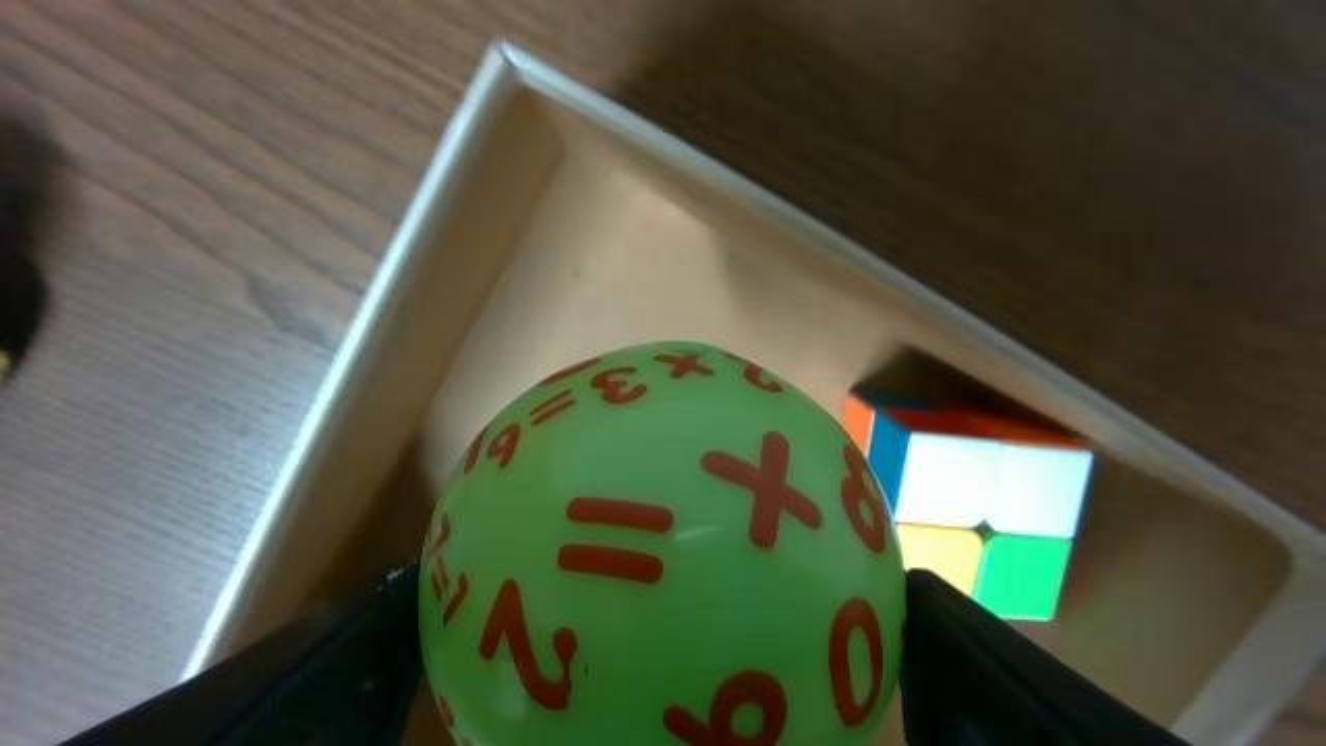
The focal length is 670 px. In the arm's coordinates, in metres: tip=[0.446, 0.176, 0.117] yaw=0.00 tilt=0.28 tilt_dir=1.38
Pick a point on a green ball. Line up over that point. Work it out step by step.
Green ball: at (659, 579)
Spot straight below the gripper: (655, 616)
Gap right in the picture: about -0.001 m
Gap up in the picture: about 0.018 m
Picture right, in the arm's axes = (cos(yaw), sin(yaw)) = (cos(0.00), sin(0.00)) = (1.000, 0.000)
Picture up, in the arm's axes = (-sin(yaw), cos(yaw)) = (0.000, 1.000)
Move = gap right * picture right + gap up * picture up = -0.001 * (1.000, 0.000) + 0.018 * (0.000, 1.000) = (-0.001, 0.018) m
Goal = tip + move = (0.446, 0.176) + (-0.001, 0.018) = (0.445, 0.194) m
Distance to move = sqrt((-0.001)^2 + 0.018^2) = 0.018 m
Lined up before moving (within 0.02 m)? 0.018 < 0.02, so yes
